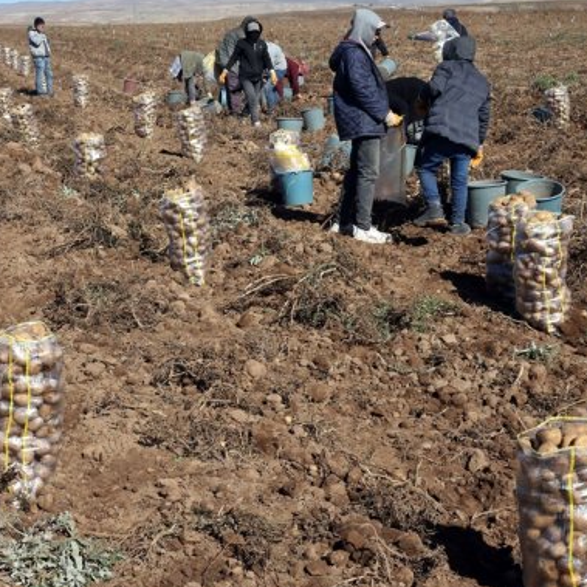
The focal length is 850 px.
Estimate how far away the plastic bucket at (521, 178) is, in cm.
698.8
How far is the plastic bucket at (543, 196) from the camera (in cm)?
660.5
